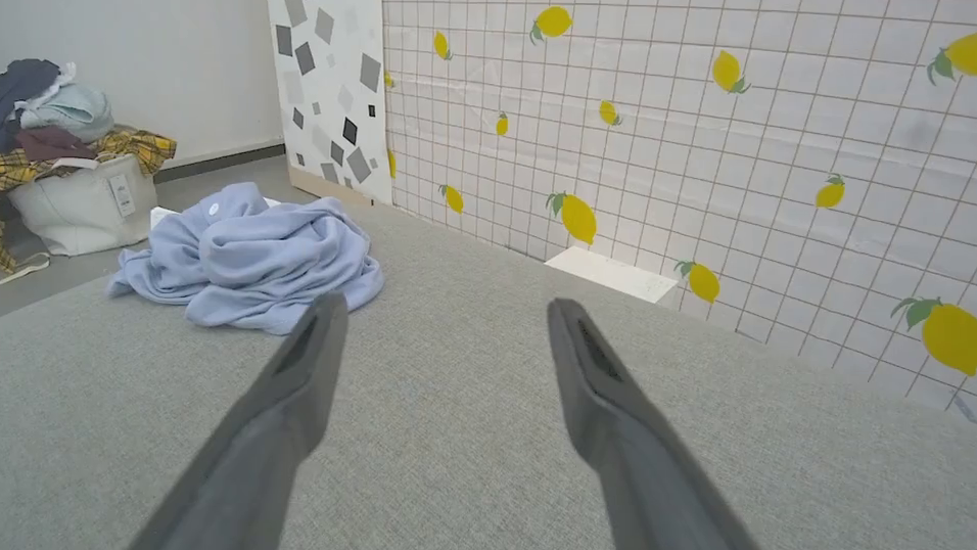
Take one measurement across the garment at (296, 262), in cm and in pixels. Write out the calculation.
Real size ≈ 20.0 cm
Endpoints: (150, 245), (382, 272)
Size in the image = √((382 − 150)² + (272 − 245)²) = 234 px
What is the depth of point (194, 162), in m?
1.918
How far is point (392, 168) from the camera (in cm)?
136.2
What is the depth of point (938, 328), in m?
0.665
